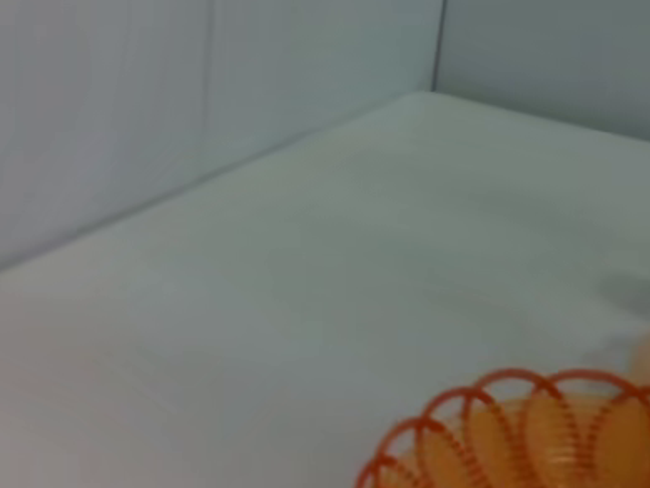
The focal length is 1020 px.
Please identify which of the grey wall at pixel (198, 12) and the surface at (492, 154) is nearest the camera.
The grey wall at pixel (198, 12).
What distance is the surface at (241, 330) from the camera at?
52.6 cm.
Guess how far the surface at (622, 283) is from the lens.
63.4 cm.
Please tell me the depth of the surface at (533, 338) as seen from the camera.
55.3 cm.
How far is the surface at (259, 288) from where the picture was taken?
57.2 cm.
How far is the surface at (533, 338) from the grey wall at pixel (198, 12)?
29.0 cm.
